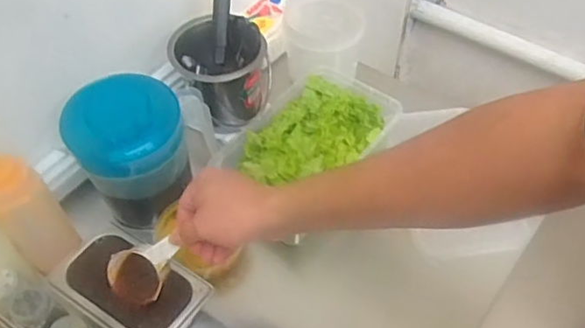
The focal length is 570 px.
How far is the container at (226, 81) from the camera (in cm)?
81.2
